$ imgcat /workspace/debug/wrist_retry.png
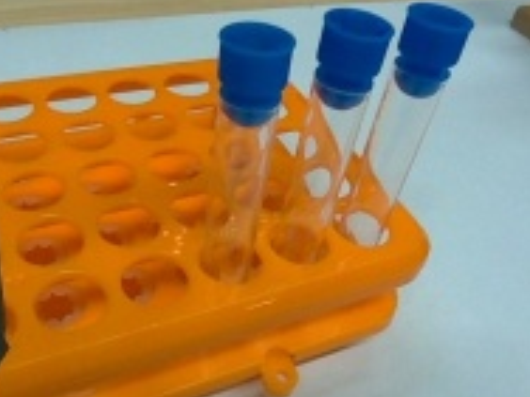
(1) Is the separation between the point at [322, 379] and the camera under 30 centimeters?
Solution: Yes.
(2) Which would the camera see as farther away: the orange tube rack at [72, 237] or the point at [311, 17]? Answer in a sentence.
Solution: Comparing the orange tube rack at [72, 237] with the point at [311, 17], the object at greater depth is the point at [311, 17].
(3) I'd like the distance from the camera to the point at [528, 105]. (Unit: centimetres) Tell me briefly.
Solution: The point at [528, 105] sits 36.7 centimeters from the camera.
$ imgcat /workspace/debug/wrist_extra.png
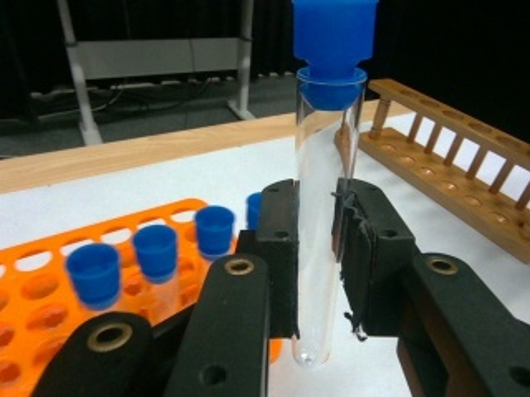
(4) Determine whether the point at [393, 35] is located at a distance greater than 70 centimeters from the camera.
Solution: Yes.
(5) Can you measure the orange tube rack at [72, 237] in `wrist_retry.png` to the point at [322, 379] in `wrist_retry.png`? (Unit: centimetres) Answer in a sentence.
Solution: The distance from the orange tube rack at [72, 237] in `wrist_retry.png` to the point at [322, 379] in `wrist_retry.png` is 9.5 centimeters.
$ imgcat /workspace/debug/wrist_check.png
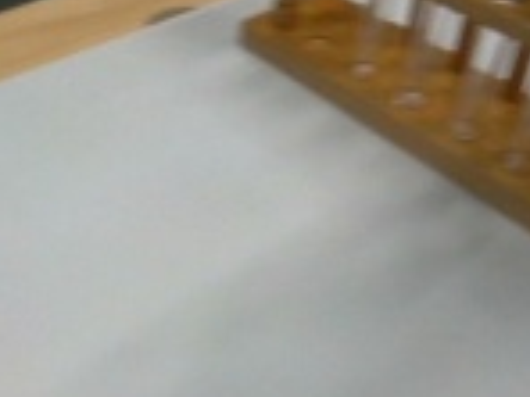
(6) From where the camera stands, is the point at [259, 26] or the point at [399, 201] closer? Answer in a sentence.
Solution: Between the point at [259, 26] and the point at [399, 201], the lens is nearest to the point at [399, 201].
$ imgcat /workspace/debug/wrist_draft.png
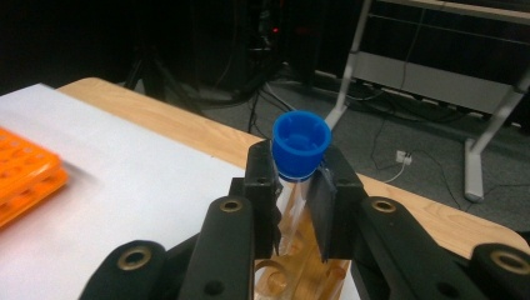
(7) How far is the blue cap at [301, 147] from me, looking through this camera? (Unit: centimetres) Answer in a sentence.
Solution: The camera depth at the blue cap at [301, 147] is 8.0 centimeters.
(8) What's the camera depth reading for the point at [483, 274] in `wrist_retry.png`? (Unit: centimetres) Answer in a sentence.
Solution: The estimated depth of the point at [483, 274] in `wrist_retry.png` from the camera is 25.5 centimeters.
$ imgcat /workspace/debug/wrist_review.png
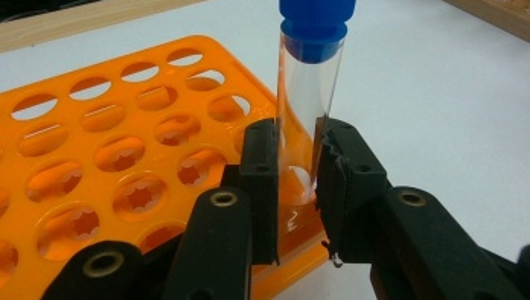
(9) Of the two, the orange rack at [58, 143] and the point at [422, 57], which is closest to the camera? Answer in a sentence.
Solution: Out of the orange rack at [58, 143] and the point at [422, 57], closest to the camera is the orange rack at [58, 143].
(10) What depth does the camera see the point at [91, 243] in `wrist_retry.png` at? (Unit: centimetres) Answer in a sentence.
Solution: The distance from the camera to the point at [91, 243] in `wrist_retry.png` comes out to 16.9 centimeters.
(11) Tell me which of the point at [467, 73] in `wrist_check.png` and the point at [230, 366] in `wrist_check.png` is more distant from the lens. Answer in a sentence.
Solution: Out of the point at [467, 73] in `wrist_check.png` and the point at [230, 366] in `wrist_check.png`, the one further from the camera is the point at [467, 73] in `wrist_check.png`.
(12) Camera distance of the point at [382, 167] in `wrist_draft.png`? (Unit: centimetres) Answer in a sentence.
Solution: The range from the camera to the point at [382, 167] in `wrist_draft.png` is 133.3 centimeters.
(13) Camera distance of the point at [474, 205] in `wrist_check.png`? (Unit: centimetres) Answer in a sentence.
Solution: Along the camera's viewing axis, the point at [474, 205] in `wrist_check.png` is 33.8 centimeters out.
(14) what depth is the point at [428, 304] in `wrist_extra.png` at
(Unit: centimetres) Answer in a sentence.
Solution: The camera sees the point at [428, 304] in `wrist_extra.png` at a depth of 6.2 centimeters.
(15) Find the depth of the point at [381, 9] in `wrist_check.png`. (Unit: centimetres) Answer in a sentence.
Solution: The point at [381, 9] in `wrist_check.png` is at a depth of 38.0 centimeters.
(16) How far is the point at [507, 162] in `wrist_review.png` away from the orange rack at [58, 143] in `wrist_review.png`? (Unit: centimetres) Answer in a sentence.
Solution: The estimated distance from the orange rack at [58, 143] in `wrist_review.png` to the point at [507, 162] in `wrist_review.png` is 21.9 centimeters.
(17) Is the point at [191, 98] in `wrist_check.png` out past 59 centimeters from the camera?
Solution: No.
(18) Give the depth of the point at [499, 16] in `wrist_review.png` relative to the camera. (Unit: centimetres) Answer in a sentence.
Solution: The point at [499, 16] in `wrist_review.png` lies at roughly 26.9 centimeters from the camera.
